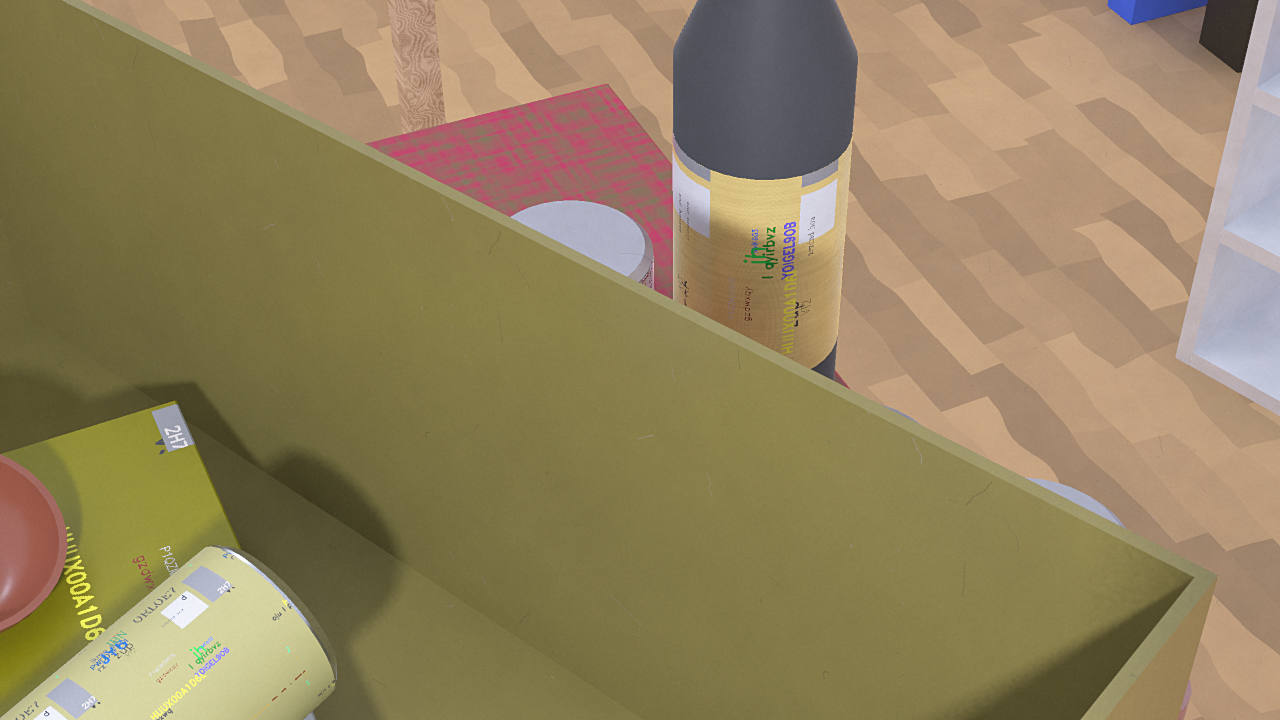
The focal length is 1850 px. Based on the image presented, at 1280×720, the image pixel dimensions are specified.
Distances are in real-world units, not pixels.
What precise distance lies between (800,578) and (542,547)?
0.135 metres

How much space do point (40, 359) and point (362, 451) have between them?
0.225 metres

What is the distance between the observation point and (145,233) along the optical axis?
79.3 cm

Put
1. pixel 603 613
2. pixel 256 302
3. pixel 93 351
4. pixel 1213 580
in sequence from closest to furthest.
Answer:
pixel 1213 580 < pixel 603 613 < pixel 256 302 < pixel 93 351

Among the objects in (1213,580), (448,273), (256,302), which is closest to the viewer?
(1213,580)

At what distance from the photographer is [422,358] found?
2.286 feet

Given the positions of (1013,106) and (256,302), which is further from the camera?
(1013,106)

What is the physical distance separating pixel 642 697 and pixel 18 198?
381 millimetres

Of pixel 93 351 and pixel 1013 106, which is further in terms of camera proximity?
pixel 1013 106

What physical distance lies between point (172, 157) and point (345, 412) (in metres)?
0.124

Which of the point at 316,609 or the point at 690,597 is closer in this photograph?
the point at 690,597

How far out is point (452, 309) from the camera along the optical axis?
2.182 ft

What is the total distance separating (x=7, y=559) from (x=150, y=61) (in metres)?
0.199

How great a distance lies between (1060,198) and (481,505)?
1.575m

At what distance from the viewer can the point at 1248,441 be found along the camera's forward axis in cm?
186.3

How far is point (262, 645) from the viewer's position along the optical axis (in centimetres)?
59.7

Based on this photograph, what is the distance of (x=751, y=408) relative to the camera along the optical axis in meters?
0.582

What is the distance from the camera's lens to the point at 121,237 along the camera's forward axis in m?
0.810

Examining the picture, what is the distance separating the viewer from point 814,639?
62.6 cm

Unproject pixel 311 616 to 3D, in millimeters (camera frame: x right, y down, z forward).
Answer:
(-108, 85, 611)

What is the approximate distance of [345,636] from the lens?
0.766m

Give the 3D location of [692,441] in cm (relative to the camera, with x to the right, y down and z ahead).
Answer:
(1.7, 2.7, 61.2)

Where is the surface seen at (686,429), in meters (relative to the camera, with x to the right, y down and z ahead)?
(0.015, 0.023, 0.610)
